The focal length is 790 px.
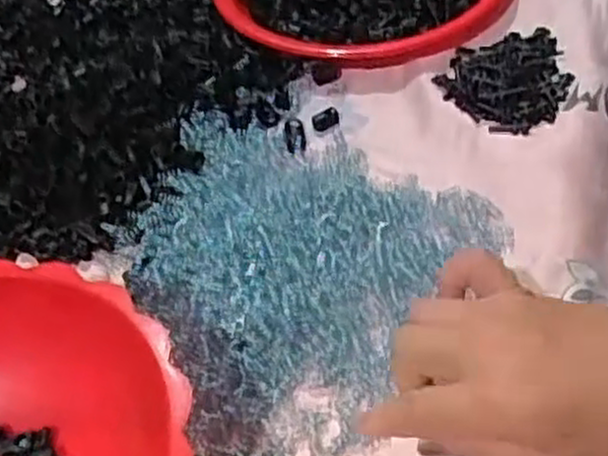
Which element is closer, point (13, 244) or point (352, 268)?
point (352, 268)

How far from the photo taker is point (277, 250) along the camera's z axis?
49.8 cm

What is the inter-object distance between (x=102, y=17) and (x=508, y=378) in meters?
0.527

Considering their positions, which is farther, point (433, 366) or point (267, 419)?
point (267, 419)

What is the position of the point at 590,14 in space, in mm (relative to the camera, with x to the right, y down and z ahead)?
(243, -181, 649)

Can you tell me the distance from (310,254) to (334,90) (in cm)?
18.3

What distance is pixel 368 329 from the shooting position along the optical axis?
46.5 centimetres

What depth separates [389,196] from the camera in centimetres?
52.9

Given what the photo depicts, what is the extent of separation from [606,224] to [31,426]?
36.7 centimetres

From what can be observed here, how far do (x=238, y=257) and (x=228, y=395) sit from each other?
9.3 centimetres

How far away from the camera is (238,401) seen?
43.9 centimetres

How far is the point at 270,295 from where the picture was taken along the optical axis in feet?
1.553

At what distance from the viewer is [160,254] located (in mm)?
517

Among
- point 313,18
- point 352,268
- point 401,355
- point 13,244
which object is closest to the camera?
point 401,355

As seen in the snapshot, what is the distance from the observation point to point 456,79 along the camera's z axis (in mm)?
594

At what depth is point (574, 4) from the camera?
2.160ft

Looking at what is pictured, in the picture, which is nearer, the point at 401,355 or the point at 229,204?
the point at 401,355

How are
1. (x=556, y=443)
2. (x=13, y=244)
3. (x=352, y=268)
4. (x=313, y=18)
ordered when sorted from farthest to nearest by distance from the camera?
(x=313, y=18)
(x=13, y=244)
(x=352, y=268)
(x=556, y=443)

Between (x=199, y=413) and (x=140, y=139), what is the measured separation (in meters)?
0.218

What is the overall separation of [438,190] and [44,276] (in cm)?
25.1

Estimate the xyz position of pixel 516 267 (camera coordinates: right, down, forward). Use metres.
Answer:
(0.131, 0.024, 0.478)

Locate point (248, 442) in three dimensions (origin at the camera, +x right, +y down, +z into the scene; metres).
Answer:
(-0.028, 0.113, 0.427)

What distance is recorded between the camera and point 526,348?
13.61 inches
